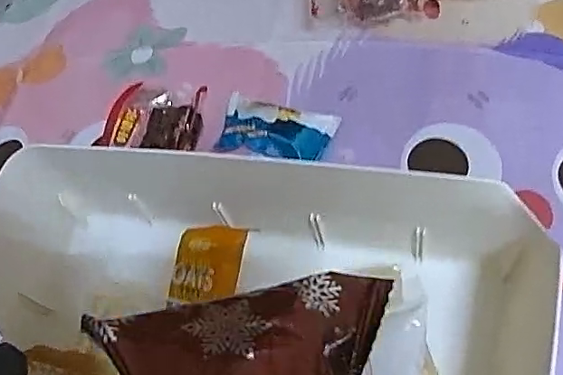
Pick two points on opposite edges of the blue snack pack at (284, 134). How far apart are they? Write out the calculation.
Actual span ≈ 7.1 cm
Opposite edges: (225, 121), (328, 145)
Span in the image = √((328 - 225)² + (145 - 121)²) = 106 px
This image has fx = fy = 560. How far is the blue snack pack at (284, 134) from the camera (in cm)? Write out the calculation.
Depth = focal length × actual span / span in the image = 560 × 7.1 / 106 = 37.5 cm
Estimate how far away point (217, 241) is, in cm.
28.9
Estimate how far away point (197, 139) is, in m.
0.386
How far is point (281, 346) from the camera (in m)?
0.113
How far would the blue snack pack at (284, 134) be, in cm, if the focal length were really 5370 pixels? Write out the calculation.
Depth = focal length × actual span / span in the image = 5370 × 7.1 / 106 = 359.7 cm
